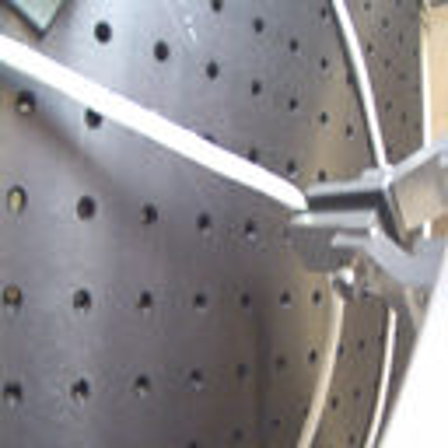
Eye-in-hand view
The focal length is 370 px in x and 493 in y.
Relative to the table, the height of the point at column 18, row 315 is zero inches.
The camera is five inches above the table.
